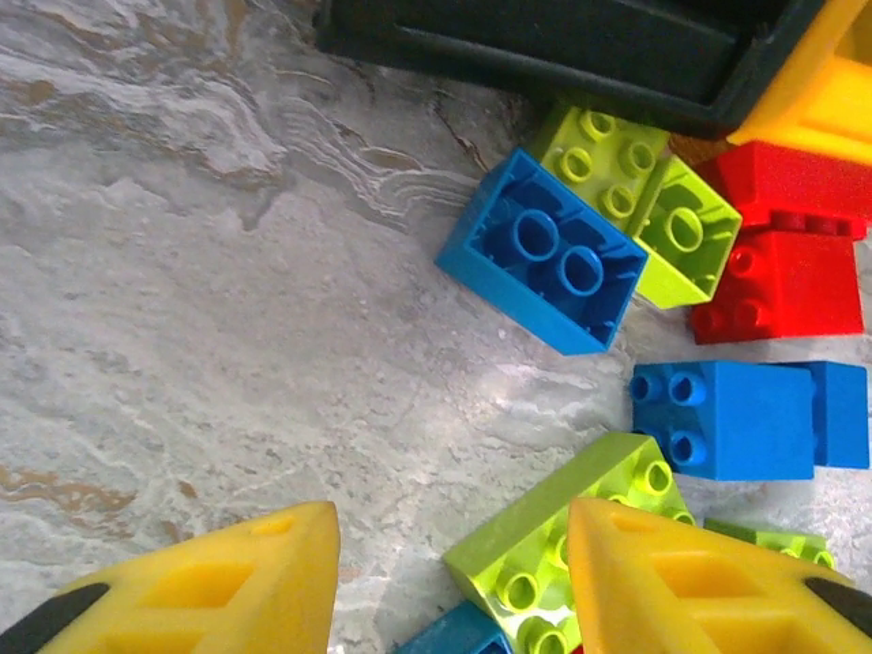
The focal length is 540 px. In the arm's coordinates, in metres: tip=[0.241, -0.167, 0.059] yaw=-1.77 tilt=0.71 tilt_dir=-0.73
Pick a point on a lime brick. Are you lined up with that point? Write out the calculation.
Lime brick: pixel (507, 566)
Spot straight below the gripper: (376, 491)
Gap right in the image ≈ 0.028 m
Gap up in the image ≈ -0.017 m
Image right, in the arm's axes = (cos(yaw), sin(yaw)) = (cos(-1.77), sin(-1.77)) = (-0.198, -0.980)
Image up, in the arm's axes = (-sin(yaw), cos(yaw)) = (0.980, -0.198)
Move = gap right * image right + gap up * image up = 0.028 * (-0.198, -0.980) + (-0.017) * (0.980, -0.198) = (-0.022, -0.024) m
Goal = tip + move = (0.241, -0.167) + (-0.022, -0.024) = (0.219, -0.191) m
Length of the move = sqrt((-0.022)^2 + (-0.024)^2) = 0.033 m
Lined up (within 0.02 m)? 0.033 >= 0.02, so no
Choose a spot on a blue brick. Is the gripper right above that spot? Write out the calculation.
Blue brick: pixel (527, 245)
Spot straight below the gripper: (376, 491)
Gap right in the image ≈ 0.034 m
Gap up in the image ≈ 0.063 m
Image right, in the arm's axes = (cos(yaw), sin(yaw)) = (cos(-1.77), sin(-1.77)) = (-0.198, -0.980)
Image up, in the arm's axes = (-sin(yaw), cos(yaw)) = (0.980, -0.198)
Move = gap right * image right + gap up * image up = 0.034 * (-0.198, -0.980) + 0.063 * (0.980, -0.198) = (0.055, -0.046) m
Goal = tip + move = (0.241, -0.167) + (0.055, -0.046) = (0.296, -0.213) m
Length of the move = sqrt(0.055^2 + (-0.046)^2) = 0.072 m
Lined up (within 0.02 m)? 0.072 >= 0.02, so no
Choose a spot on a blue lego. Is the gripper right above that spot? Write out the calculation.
Blue lego: pixel (839, 405)
Spot straight below the gripper: (376, 491)
Gap right in the image ≈ 0.133 m
Gap up in the image ≈ 0.022 m
Image right, in the arm's axes = (cos(yaw), sin(yaw)) = (cos(-1.77), sin(-1.77)) = (-0.198, -0.980)
Image up, in the arm's axes = (-sin(yaw), cos(yaw)) = (0.980, -0.198)
Move = gap right * image right + gap up * image up = 0.133 * (-0.198, -0.980) + 0.022 * (0.980, -0.198) = (-0.005, -0.135) m
Goal = tip + move = (0.241, -0.167) + (-0.005, -0.135) = (0.236, -0.302) m
Length of the move = sqrt((-0.005)^2 + (-0.135)^2) = 0.135 m
Lined up (within 0.02 m)? 0.135 >= 0.02, so no
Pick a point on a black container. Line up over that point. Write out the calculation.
Black container: pixel (686, 67)
Spot straight below the gripper: (376, 491)
Gap right in the image ≈ 0.070 m
Gap up in the image ≈ 0.109 m
Image right, in the arm's axes = (cos(yaw), sin(yaw)) = (cos(-1.77), sin(-1.77)) = (-0.198, -0.980)
Image up, in the arm's axes = (-sin(yaw), cos(yaw)) = (0.980, -0.198)
Move = gap right * image right + gap up * image up = 0.070 * (-0.198, -0.980) + 0.109 * (0.980, -0.198) = (0.093, -0.090) m
Goal = tip + move = (0.241, -0.167) + (0.093, -0.090) = (0.334, -0.257) m
Length of the move = sqrt(0.093^2 + (-0.090)^2) = 0.129 m
Lined up before moving (within 0.02 m)? 0.129 >= 0.02, so no
